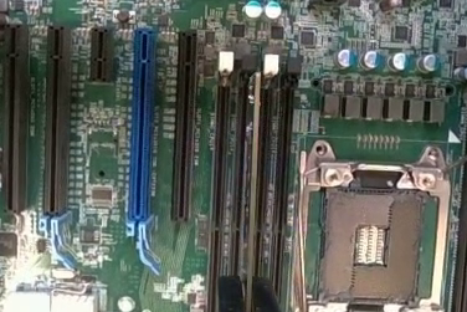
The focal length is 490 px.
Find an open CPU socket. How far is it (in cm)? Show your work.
Position in the image: (373, 241)
Opposite edges: (322, 239), (444, 246)
Size in pixels = sqrt((444 - 322)^2 + (246 - 239)^2) = 122 px
Actual size ≈ 6.2 cm
Distance from the camera = focal length * actual size / size in pixels = 490 * 6.2 / 122 = 24.9 cm
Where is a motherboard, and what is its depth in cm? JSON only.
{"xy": [98, 25], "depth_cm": 23.5}
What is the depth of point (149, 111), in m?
0.231
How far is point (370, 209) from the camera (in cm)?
24.0
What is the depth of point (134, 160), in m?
0.230
